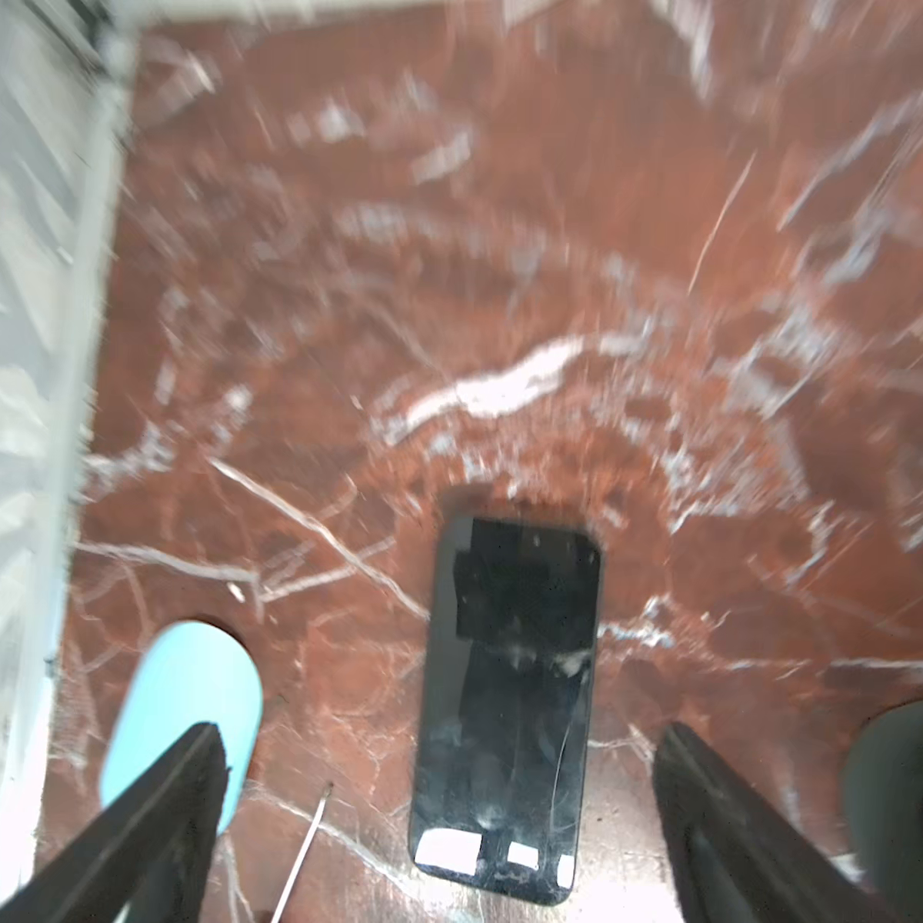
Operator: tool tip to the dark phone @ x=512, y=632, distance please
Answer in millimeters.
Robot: 134 millimetres
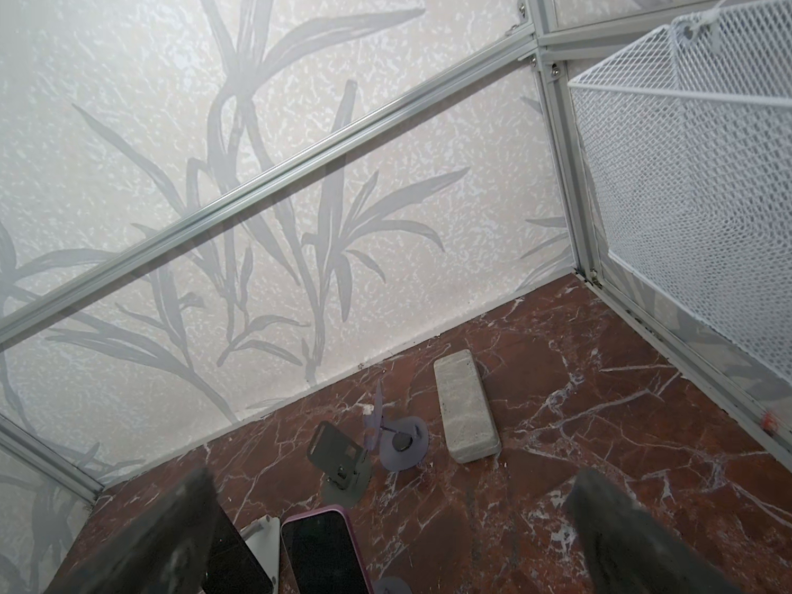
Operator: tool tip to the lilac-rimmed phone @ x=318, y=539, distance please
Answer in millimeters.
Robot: 308 millimetres
